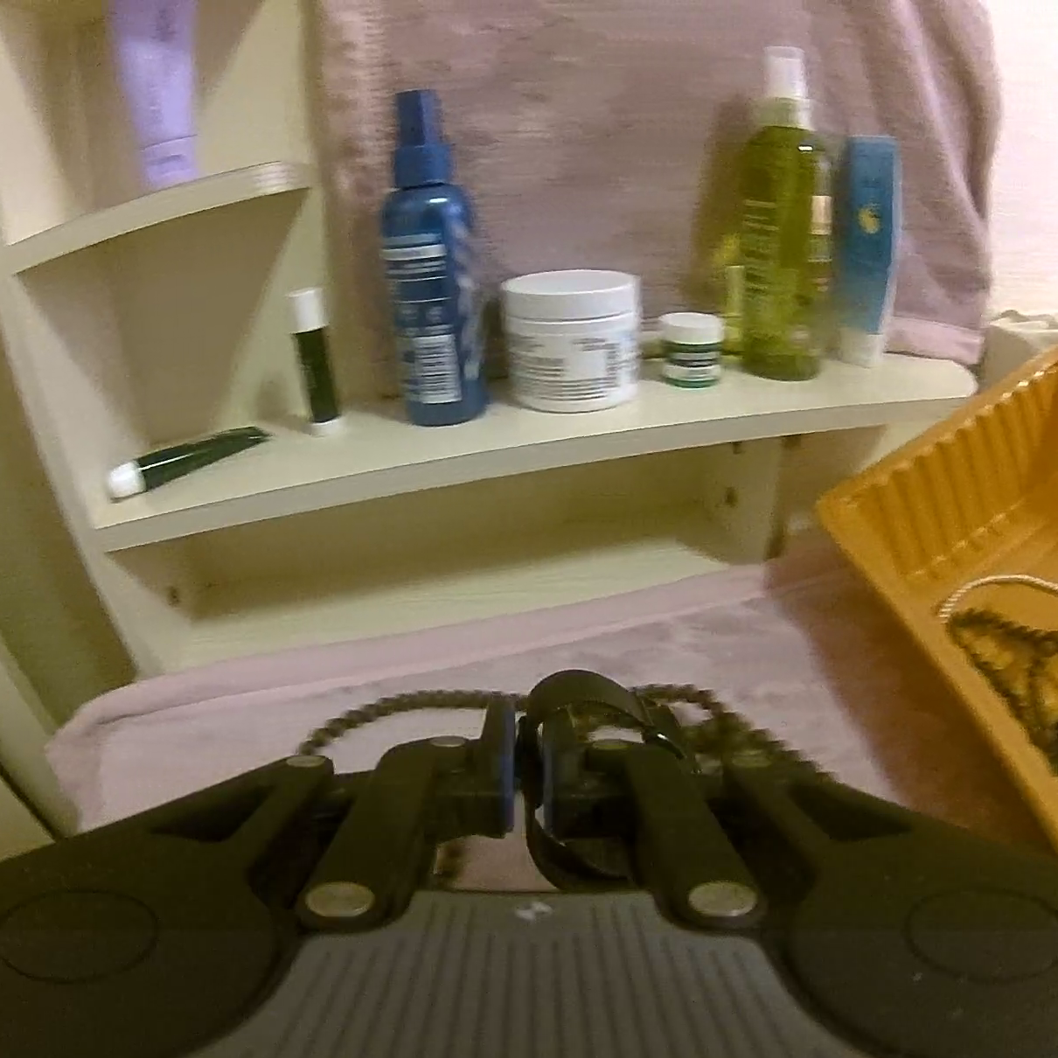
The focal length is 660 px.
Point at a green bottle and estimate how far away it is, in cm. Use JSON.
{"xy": [784, 159], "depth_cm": 25.2}
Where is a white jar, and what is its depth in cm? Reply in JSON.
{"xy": [571, 325], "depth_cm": 25.9}
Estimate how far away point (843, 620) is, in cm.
28.9
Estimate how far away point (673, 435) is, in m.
0.27
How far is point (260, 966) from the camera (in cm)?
4.7
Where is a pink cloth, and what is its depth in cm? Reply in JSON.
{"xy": [794, 645], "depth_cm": 27.8}
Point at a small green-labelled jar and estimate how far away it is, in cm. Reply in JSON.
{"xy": [692, 337], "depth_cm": 28.9}
